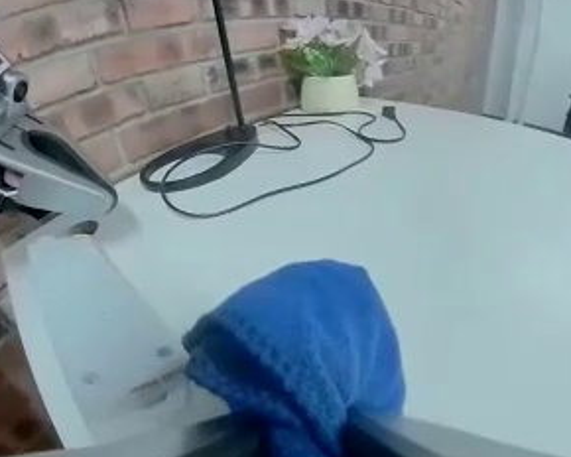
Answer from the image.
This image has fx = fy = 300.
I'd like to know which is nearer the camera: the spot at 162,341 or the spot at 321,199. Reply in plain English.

the spot at 162,341

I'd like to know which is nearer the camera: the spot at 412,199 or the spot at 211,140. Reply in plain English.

the spot at 412,199

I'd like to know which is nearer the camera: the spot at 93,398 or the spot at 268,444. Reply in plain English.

the spot at 268,444

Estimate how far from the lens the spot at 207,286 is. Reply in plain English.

That's 221 mm.

